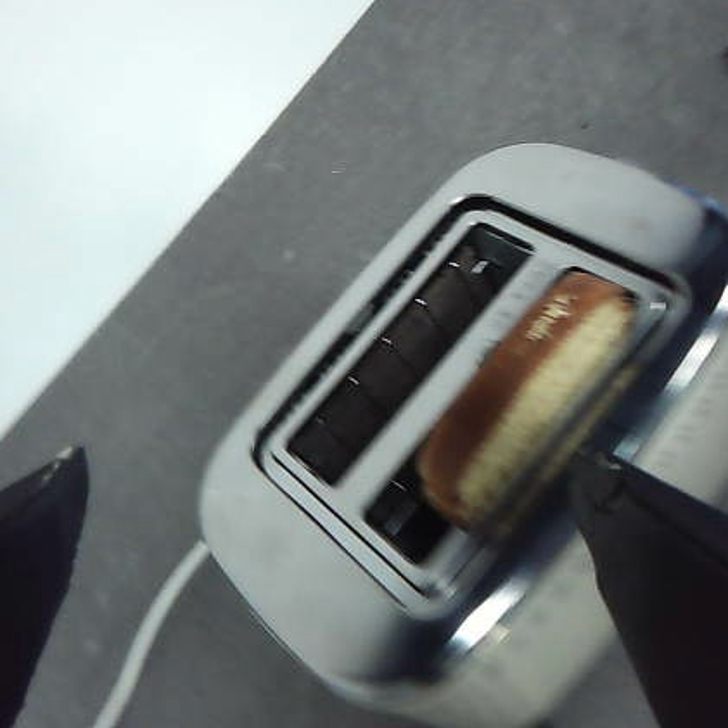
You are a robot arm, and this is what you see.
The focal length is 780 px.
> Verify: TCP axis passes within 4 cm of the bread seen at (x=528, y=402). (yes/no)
no
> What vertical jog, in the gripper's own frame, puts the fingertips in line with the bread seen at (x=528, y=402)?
5 cm down
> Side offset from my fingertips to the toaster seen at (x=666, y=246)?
14 cm right
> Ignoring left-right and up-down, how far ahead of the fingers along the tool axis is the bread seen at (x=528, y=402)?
around 13 cm
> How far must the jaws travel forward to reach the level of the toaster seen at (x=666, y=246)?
around 20 cm
